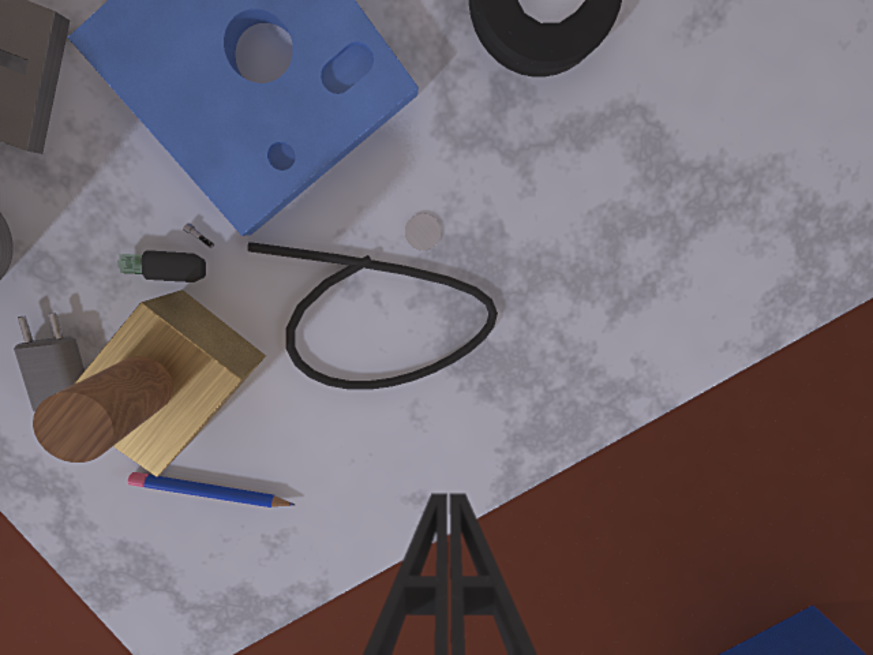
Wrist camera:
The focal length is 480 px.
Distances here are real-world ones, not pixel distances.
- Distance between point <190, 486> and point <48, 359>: 0.122 meters
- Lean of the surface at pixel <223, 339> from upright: 0 degrees
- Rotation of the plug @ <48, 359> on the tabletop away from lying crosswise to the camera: 84 degrees
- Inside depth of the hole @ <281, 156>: 0.006 meters
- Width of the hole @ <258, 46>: 0.038 meters
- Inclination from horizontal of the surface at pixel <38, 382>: 0 degrees
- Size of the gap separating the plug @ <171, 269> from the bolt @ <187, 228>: 0.008 meters
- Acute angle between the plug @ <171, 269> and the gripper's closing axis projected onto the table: 5 degrees
